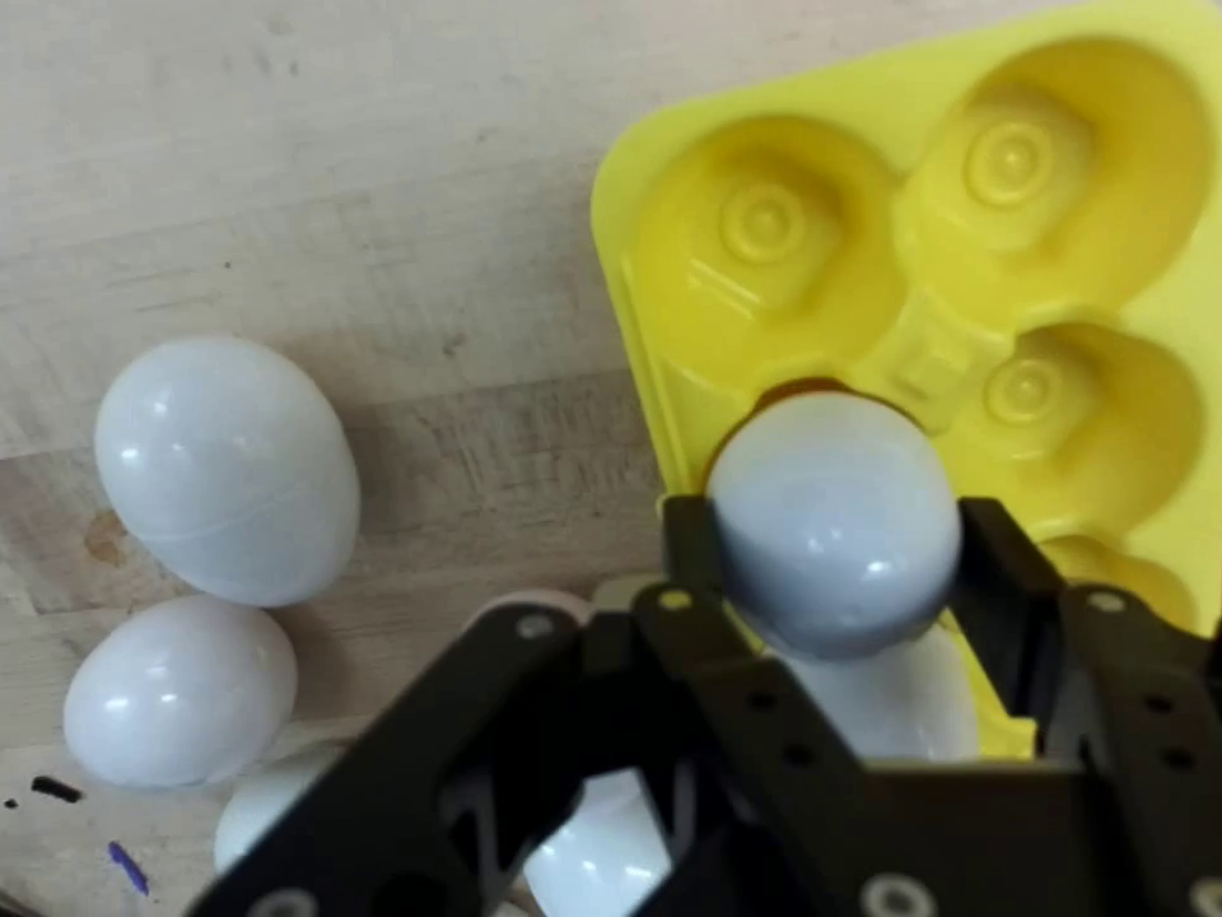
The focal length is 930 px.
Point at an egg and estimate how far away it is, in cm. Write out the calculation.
Position in the image: (222, 450)
Opposite edges: (129, 364), (338, 573)
Apparent size = √((338 - 129)² + (573 - 364)²) = 296 px
True size ≈ 5.8 cm
Depth = focal length × true size / apparent size = 930 × 5.8 / 296 = 18.2 cm
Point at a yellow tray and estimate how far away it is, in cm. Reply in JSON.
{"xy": [985, 224], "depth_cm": 18.0}
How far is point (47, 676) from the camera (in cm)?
26.4
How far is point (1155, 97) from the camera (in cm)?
14.9
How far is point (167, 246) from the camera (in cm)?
19.7
